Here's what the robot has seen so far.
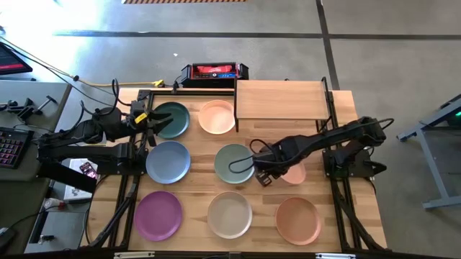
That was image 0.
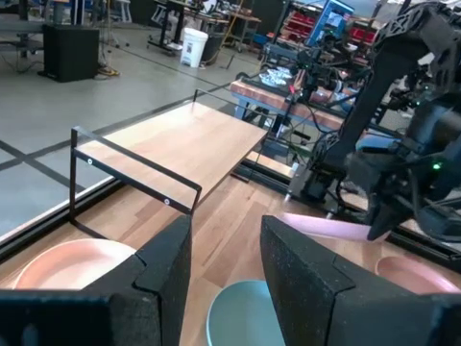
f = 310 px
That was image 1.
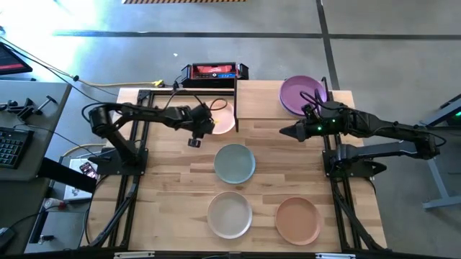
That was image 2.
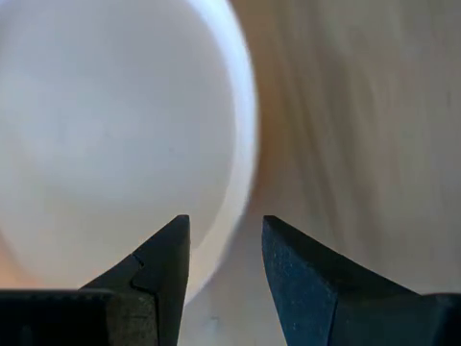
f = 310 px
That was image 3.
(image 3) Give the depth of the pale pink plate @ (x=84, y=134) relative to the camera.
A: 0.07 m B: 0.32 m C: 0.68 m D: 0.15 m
D
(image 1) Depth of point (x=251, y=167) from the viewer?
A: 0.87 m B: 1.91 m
A
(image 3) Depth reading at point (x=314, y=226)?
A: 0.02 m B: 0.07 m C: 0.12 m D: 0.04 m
C
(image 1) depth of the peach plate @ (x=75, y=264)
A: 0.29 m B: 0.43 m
B
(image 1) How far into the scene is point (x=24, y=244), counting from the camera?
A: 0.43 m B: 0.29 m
A
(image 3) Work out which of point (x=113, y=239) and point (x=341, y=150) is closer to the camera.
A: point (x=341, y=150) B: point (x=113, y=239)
A
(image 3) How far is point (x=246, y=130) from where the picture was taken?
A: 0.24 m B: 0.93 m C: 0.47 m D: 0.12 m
D
